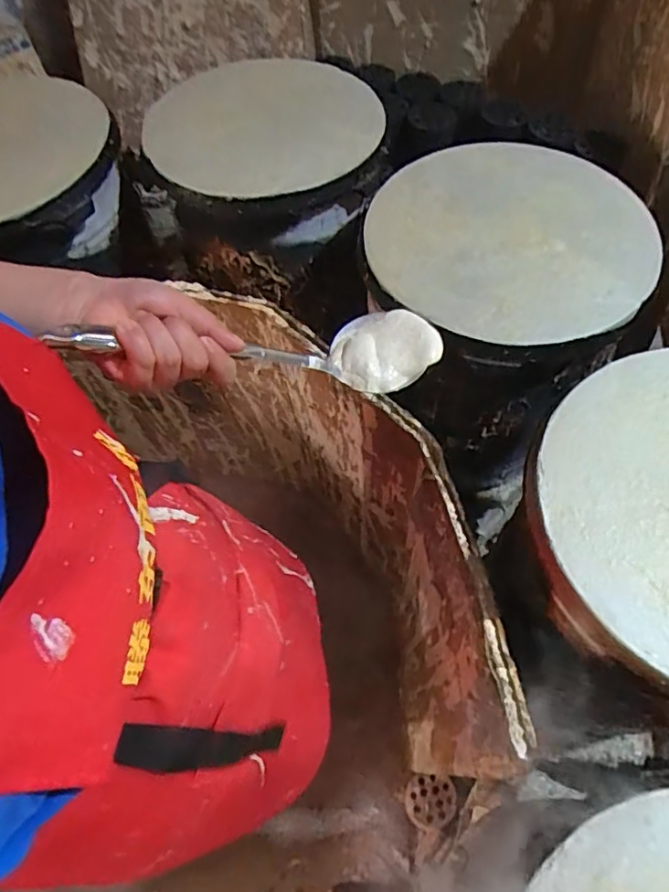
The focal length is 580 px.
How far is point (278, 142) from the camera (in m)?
0.876
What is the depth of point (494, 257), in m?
0.752
